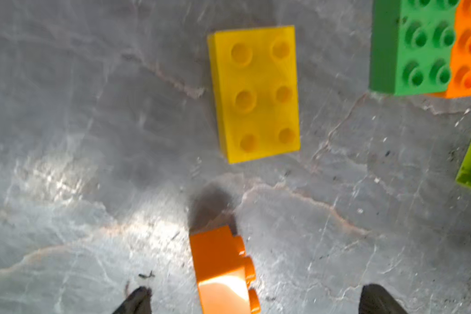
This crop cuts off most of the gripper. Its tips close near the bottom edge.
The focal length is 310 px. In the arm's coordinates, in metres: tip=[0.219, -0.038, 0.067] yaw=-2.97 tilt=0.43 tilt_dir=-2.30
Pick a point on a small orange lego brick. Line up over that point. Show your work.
Small orange lego brick: at (224, 268)
Spot straight below the gripper: (222, 226)
Error right in the image ≈ -0.004 m
Error up in the image ≈ -0.006 m
Image right, in the arm's axes = (cos(yaw), sin(yaw)) = (cos(-2.97), sin(-2.97)) = (-0.985, -0.171)
Image up, in the arm's axes = (-sin(yaw), cos(yaw)) = (0.171, -0.985)
Move = error right · image right + error up · image up = -0.004 · (-0.985, -0.171) + (-0.006) · (0.171, -0.985) = (0.003, 0.007) m
Target = tip + move = (0.219, -0.038) + (0.003, 0.007) = (0.222, -0.031) m
Distance to move = √(0.003² + 0.007²) = 0.008 m
Lined up before the move (within 0.02 m)? 0.008 < 0.02, so yes
